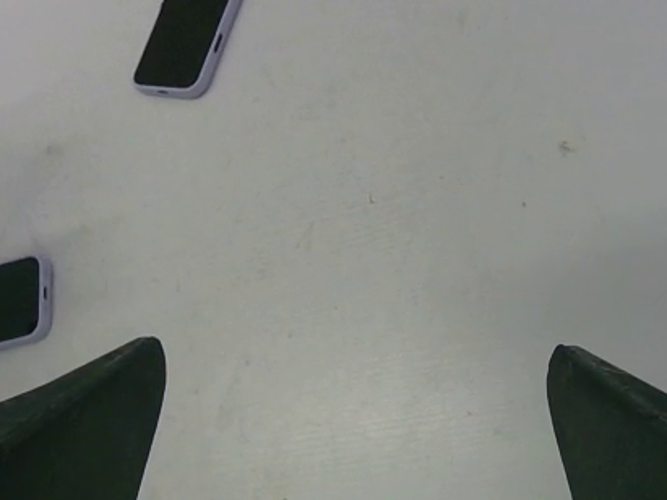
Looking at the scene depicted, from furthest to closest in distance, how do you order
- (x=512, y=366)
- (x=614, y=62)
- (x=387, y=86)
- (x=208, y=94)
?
(x=208, y=94)
(x=387, y=86)
(x=614, y=62)
(x=512, y=366)

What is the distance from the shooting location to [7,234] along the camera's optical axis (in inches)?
22.64

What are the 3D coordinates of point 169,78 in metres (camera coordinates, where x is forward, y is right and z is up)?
(0.562, -0.140, 0.147)

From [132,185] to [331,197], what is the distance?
18.0 cm

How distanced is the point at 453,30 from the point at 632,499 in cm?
46.2

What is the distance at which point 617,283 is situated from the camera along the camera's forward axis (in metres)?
0.40

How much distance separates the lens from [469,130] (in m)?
0.47

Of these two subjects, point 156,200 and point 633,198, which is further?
point 156,200

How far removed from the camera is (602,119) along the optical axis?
1.457 ft

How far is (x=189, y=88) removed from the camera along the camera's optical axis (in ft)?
1.82

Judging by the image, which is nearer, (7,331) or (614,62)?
(614,62)

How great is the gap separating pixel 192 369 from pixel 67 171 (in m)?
0.23

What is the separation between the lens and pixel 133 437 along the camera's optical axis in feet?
0.43

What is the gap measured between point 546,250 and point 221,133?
11.02 inches

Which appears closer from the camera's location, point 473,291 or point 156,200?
point 473,291

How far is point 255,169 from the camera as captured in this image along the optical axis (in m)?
0.52

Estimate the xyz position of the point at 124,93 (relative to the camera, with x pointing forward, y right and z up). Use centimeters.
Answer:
(59.0, -18.8, 14.1)

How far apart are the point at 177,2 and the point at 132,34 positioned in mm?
56

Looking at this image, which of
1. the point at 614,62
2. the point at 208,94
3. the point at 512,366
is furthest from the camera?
the point at 208,94

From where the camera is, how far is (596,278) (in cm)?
40.9

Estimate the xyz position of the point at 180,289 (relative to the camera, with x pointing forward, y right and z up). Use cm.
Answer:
(50.2, -11.8, -3.1)

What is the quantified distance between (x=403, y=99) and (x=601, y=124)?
0.485 feet

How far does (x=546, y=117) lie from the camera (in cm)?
45.7
